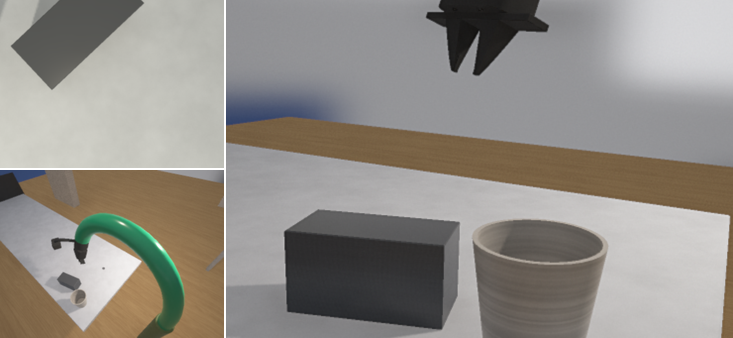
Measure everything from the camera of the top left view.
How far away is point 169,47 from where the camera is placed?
0.327 metres

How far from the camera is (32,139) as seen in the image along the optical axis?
32.0 centimetres

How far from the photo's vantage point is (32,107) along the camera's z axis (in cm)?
31.6

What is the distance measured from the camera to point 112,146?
1.085 ft

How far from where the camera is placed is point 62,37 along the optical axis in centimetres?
25.0

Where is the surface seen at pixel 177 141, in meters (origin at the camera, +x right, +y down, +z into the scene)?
(0.074, 0.066, 0.339)

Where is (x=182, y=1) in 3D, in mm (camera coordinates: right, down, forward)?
(81, -95, 324)

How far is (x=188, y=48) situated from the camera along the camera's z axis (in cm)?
33.0

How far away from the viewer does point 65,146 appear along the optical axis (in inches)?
12.78

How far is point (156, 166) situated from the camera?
1.111 feet

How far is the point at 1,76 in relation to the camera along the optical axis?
309 mm
